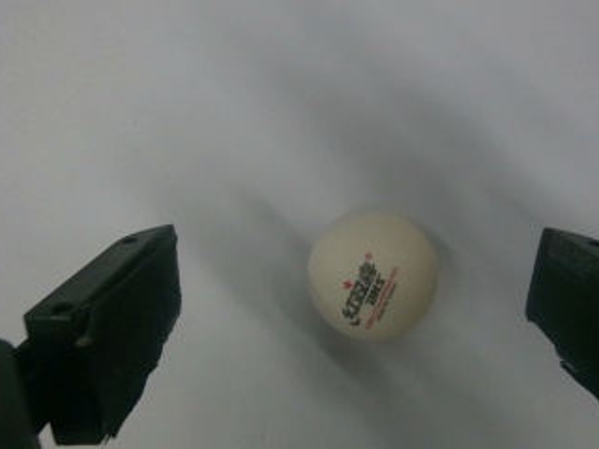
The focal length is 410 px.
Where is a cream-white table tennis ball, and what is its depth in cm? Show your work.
Pixel: (371, 264)
Edges: (309, 275), (437, 275)
Apparent span = 437 - 309 = 128 px
Real span ≈ 3.7 cm
Depth = focal length * real span / apparent span = 410 * 3.7 / 128 = 11.9 cm
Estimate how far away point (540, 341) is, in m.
0.15
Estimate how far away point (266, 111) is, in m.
0.15
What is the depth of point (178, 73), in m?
0.15
